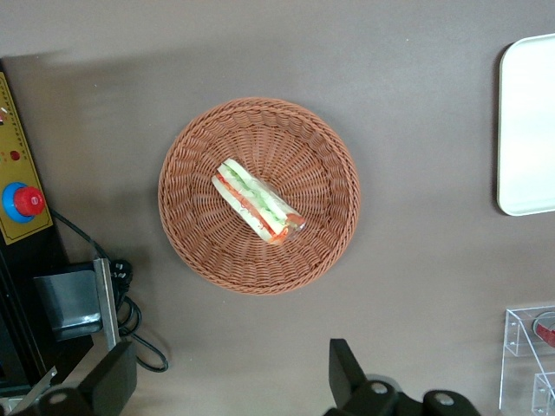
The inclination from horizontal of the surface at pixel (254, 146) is 2 degrees.
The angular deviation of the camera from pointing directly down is 13 degrees.
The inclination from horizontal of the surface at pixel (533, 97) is 0 degrees.
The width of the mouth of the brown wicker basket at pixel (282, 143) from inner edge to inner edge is 27 cm.
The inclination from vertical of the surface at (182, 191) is 34 degrees.
